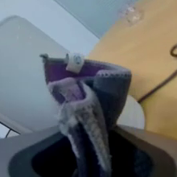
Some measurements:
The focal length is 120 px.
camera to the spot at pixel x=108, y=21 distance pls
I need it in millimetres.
Roughly 1126 mm from the viewpoint.

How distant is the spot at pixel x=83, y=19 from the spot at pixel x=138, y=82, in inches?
Close to 55.2 in.

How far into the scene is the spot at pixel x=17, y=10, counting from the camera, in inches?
51.3 in.

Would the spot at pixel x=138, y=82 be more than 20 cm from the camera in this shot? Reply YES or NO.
YES.

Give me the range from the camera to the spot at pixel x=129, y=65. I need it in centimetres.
34.4 cm or so.

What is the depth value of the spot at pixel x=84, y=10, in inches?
Roughly 46.8 in from the viewpoint.

